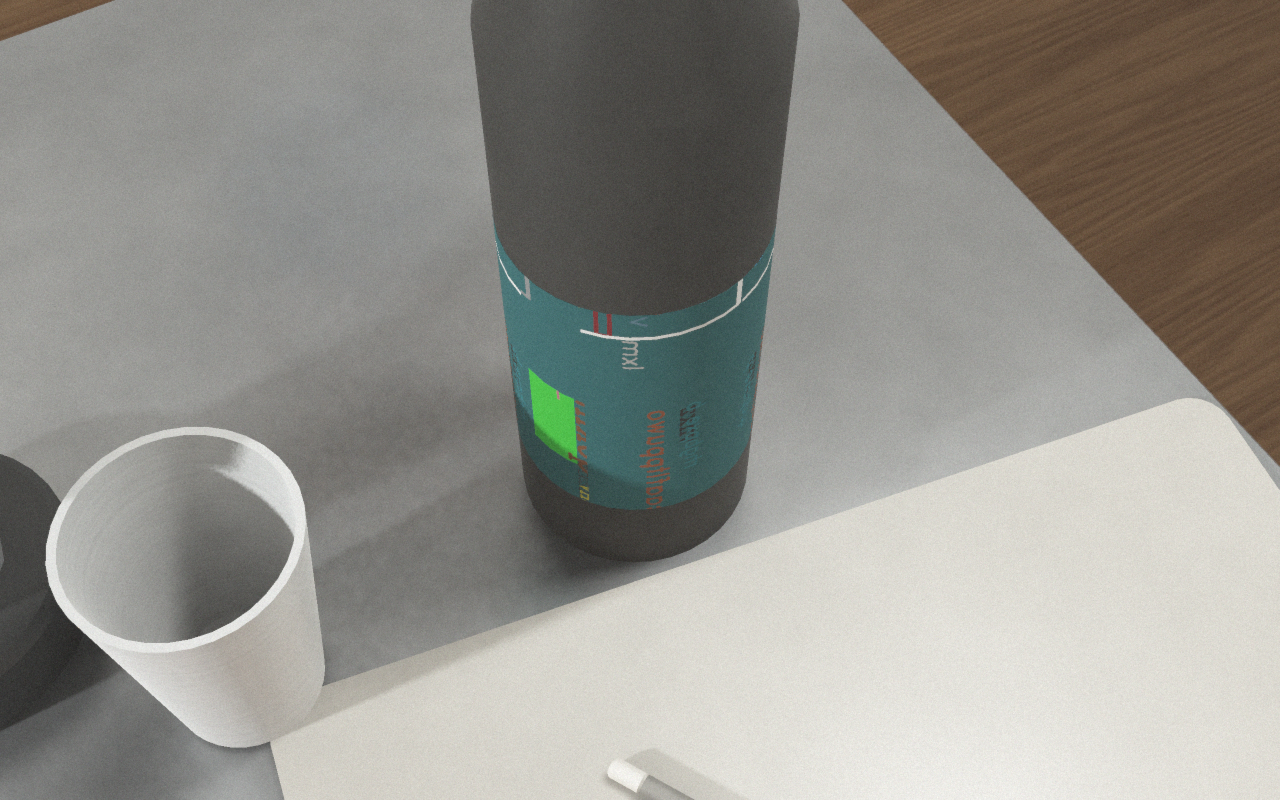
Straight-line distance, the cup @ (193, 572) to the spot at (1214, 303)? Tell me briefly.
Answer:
49.9 inches
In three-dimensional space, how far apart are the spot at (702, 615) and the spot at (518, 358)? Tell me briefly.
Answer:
Roughly 5.0 inches in a straight line.
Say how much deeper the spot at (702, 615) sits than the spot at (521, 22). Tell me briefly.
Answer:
The spot at (702, 615) sits 7.1 inches further back.
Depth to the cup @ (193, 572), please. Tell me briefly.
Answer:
Estimated at 21.2 inches.
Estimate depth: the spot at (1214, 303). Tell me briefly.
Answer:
Roughly 61.4 inches.
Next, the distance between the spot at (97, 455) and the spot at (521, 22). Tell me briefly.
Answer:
It comes to 12.2 inches.
